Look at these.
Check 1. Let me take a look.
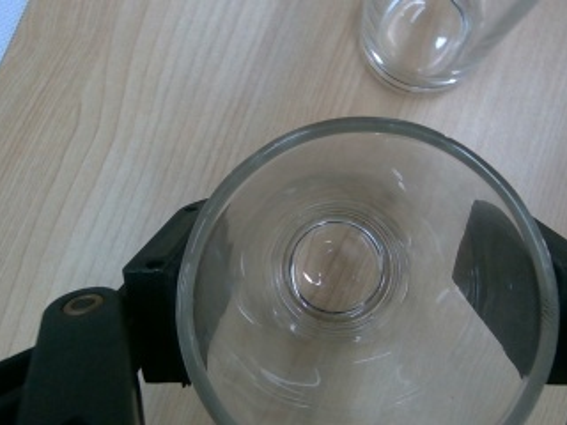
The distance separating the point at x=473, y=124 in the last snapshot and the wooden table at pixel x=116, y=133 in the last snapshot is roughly 165 millimeters.
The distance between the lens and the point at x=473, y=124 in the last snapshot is 168 millimeters.
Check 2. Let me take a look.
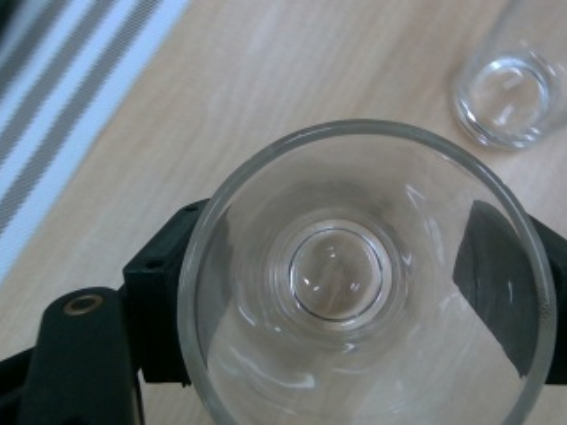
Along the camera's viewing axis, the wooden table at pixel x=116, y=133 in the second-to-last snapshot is 184 millimeters out.
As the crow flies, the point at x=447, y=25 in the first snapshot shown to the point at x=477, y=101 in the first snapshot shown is 38 millimeters.
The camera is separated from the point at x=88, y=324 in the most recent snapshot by 65 millimeters.
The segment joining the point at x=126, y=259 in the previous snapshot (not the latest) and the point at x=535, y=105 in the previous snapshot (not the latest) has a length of 199 millimeters.
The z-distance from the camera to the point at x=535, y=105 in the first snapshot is 166 millimeters.
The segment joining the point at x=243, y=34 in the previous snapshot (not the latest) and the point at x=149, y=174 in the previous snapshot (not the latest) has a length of 78 millimeters.
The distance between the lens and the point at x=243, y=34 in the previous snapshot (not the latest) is 181 millimeters.
